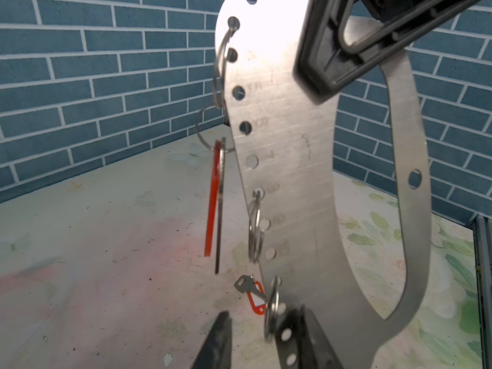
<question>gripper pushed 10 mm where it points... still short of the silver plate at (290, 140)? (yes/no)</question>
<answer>yes</answer>
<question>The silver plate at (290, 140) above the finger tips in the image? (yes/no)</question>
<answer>yes</answer>
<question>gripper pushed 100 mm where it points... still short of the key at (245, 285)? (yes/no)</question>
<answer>yes</answer>
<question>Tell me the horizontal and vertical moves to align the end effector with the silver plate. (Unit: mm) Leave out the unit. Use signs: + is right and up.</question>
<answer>[11, 52]</answer>
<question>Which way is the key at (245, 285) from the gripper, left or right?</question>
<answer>left</answer>
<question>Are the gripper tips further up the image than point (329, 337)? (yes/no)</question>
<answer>yes</answer>
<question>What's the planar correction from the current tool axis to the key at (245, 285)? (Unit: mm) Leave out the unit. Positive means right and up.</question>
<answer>[-21, -224]</answer>
